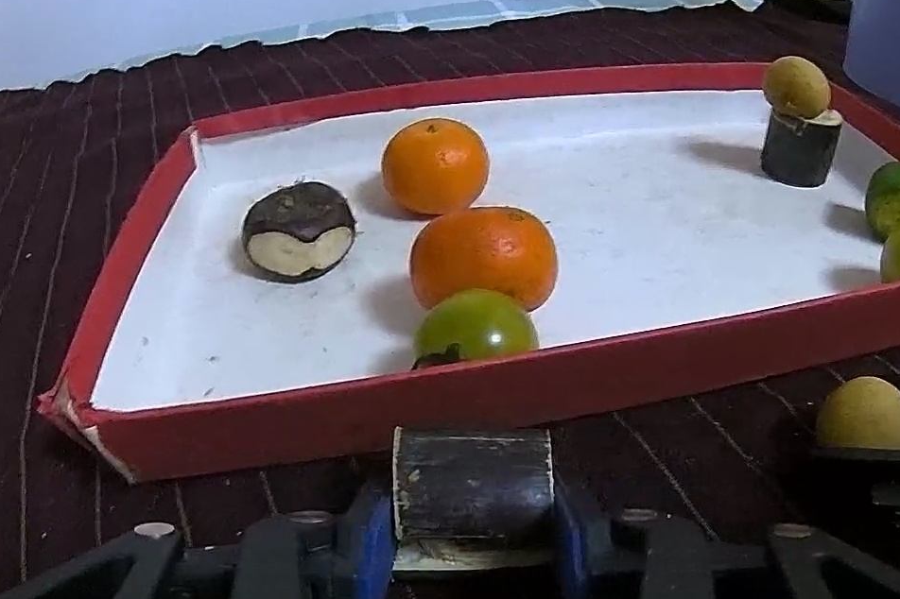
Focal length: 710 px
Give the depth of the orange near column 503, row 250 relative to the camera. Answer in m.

0.198 m

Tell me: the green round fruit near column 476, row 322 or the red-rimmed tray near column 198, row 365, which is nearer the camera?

the green round fruit

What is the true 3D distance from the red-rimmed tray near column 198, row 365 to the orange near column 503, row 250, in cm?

10.4 cm

